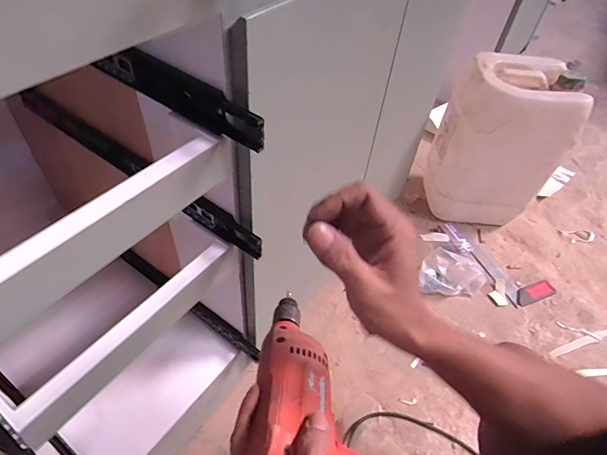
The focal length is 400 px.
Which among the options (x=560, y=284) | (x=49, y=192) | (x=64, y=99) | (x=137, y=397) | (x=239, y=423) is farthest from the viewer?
(x=560, y=284)

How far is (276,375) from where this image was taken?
1.232 feet

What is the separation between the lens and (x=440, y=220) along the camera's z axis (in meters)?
1.203

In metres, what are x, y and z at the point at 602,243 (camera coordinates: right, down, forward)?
(0.905, 0.047, 1.222)

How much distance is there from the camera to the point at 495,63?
978 millimetres

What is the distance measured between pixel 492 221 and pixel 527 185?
145mm

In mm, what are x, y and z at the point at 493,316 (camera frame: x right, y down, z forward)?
(470, 220, 1001)

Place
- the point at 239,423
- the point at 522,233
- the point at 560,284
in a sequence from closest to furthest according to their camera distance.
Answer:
the point at 239,423 < the point at 560,284 < the point at 522,233

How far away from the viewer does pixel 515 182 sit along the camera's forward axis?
1.064m

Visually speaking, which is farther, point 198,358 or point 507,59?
point 507,59

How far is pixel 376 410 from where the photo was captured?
2.671ft

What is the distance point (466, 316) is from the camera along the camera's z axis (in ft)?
3.227

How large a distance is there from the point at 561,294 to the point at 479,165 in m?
0.407

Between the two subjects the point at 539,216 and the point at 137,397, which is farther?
the point at 539,216

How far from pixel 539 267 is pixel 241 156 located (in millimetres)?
1030

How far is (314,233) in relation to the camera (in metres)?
0.290

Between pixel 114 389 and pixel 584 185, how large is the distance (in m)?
1.531

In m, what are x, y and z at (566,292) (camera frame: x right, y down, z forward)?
(0.699, 0.172, 1.074)

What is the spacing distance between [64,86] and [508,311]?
104.4 cm

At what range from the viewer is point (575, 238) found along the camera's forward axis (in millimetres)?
1228

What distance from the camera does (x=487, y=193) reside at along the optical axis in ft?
3.539

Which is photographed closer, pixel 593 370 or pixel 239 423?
pixel 239 423

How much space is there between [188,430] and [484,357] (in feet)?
1.957
